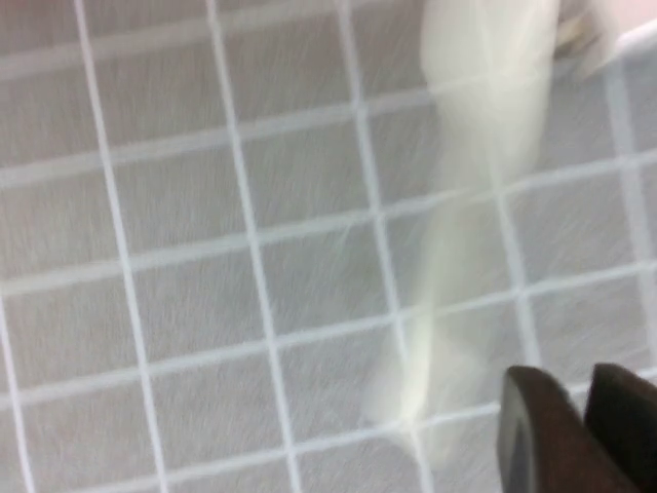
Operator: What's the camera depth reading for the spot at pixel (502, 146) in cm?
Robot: 25.2 cm or so.
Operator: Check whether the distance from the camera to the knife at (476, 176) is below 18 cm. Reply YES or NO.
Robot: NO
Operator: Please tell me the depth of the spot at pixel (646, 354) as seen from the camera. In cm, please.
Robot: It's about 24.9 cm away.
